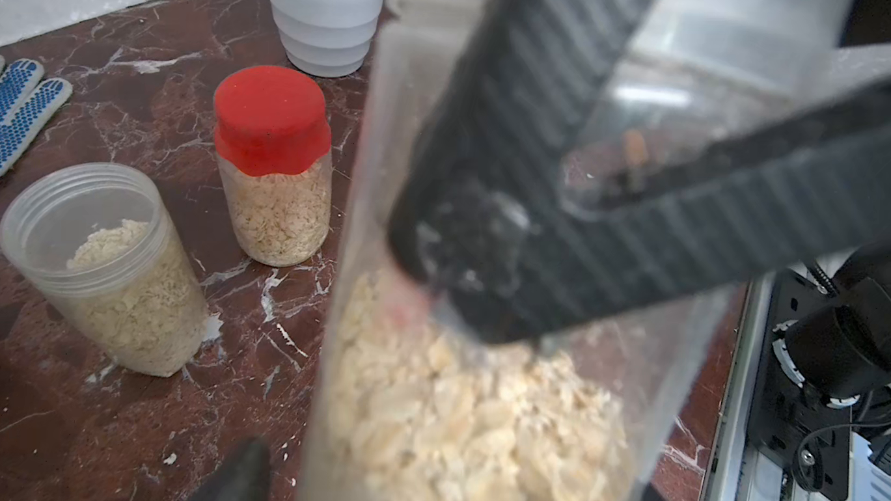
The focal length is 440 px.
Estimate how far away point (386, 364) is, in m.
0.059
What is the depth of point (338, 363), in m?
0.064
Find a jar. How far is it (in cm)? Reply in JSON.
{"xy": [273, 131], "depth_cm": 25.4}
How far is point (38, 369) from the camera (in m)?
0.275
